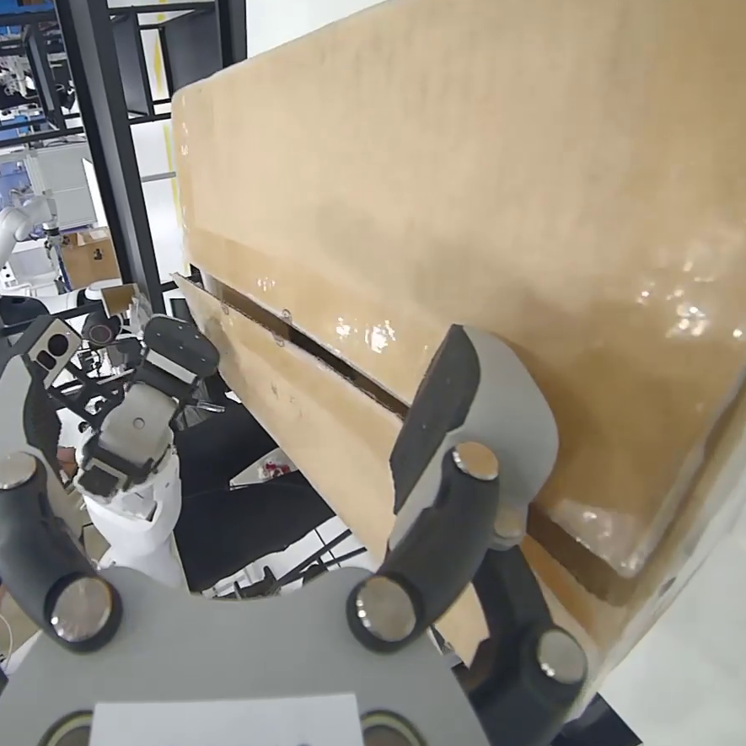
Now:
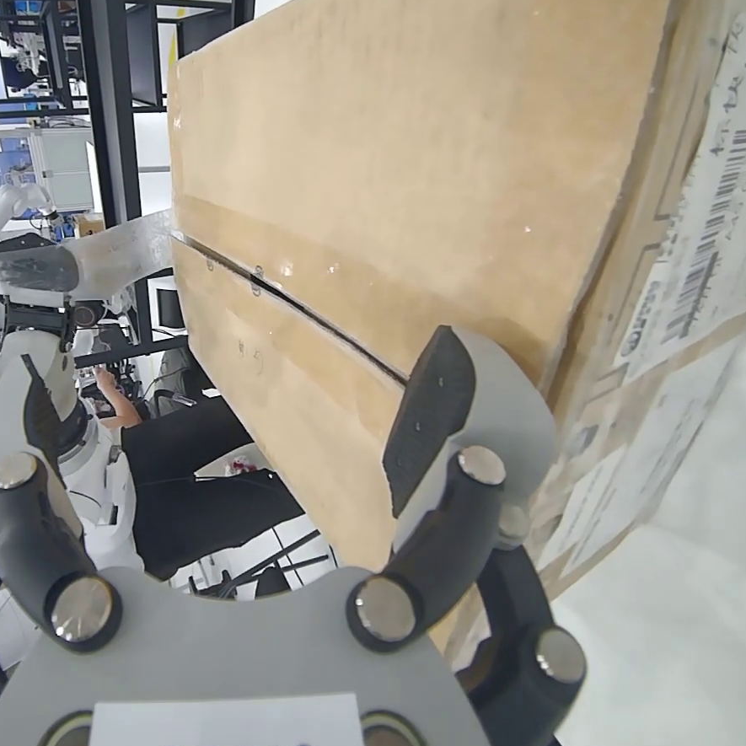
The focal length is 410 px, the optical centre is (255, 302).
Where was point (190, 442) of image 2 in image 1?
[223, 451]
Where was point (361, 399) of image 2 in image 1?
hidden
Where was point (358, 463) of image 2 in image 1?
hidden
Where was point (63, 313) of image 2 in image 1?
moved
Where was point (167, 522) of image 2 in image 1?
[208, 533]
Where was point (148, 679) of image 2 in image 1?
on the gripper
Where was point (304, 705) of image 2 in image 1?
on the gripper
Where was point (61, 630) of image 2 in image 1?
on the gripper
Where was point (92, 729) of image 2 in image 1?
on the gripper
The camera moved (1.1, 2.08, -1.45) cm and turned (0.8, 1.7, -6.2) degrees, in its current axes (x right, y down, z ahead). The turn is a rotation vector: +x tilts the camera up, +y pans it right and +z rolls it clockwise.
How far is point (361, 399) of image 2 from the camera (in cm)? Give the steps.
Same point in image 1: hidden, so can't triangulate
Depth by eye ~ 15.6 cm
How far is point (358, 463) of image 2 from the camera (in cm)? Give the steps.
Same point in image 1: hidden, so can't triangulate
Depth by eye ~ 17.0 cm
